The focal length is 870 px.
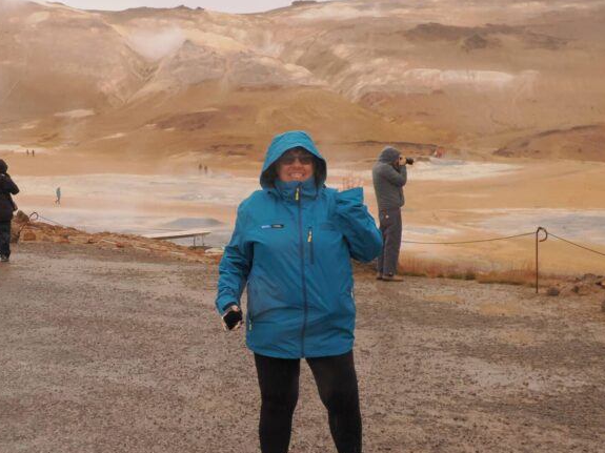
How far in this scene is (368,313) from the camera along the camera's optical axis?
352 inches

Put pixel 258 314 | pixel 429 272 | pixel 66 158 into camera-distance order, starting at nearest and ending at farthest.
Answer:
pixel 258 314
pixel 429 272
pixel 66 158

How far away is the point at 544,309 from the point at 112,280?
17.4ft

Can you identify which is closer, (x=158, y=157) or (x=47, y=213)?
(x=47, y=213)

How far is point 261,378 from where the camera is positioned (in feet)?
12.5

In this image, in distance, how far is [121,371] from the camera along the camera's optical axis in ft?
20.9

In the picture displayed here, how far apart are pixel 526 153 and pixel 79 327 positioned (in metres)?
66.4

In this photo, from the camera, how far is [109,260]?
1340cm

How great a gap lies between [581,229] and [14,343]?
74.6 feet

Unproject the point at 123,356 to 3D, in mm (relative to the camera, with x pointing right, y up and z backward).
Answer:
(-1433, -1047, -6874)

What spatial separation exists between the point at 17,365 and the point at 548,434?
386cm

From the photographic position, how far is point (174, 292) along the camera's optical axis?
10.2 metres

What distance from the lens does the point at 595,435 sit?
5.14 m

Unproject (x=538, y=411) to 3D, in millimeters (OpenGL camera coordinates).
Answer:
(1470, -1163, -5603)

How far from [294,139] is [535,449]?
7.59 ft

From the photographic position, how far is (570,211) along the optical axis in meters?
31.9

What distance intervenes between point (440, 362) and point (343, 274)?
3.39 m

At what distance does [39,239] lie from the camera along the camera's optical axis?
1633 cm

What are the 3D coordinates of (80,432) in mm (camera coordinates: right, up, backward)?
(-1282, -1194, -4928)

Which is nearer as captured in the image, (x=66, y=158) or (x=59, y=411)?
(x=59, y=411)

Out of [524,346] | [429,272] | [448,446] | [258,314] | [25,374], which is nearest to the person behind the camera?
[258,314]

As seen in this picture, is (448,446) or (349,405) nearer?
(349,405)

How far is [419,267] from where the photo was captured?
14.0m
